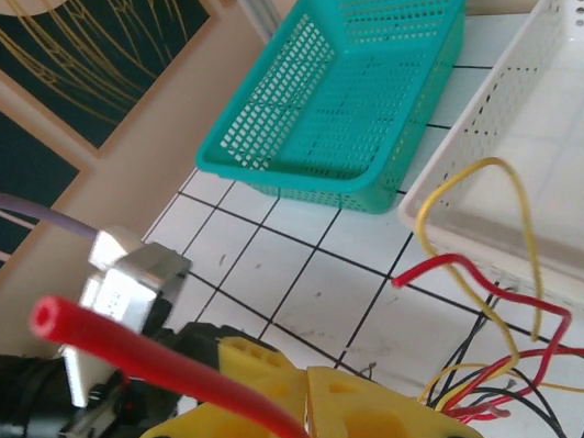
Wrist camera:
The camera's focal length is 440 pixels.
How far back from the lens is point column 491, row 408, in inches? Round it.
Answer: Point column 491, row 408 lies at roughly 13 inches from the camera.
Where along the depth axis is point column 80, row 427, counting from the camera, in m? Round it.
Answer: In this image, the depth of point column 80, row 427 is roughly 0.18 meters.
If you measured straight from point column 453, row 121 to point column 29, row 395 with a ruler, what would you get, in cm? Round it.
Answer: A string stretched from point column 453, row 121 to point column 29, row 395 would measure 49 centimeters.
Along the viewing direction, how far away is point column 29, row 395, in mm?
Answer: Point column 29, row 395 is at a depth of 209 millimeters.
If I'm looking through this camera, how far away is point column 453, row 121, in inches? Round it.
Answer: The camera is separated from point column 453, row 121 by 20 inches.
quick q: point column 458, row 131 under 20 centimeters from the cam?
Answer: Nope
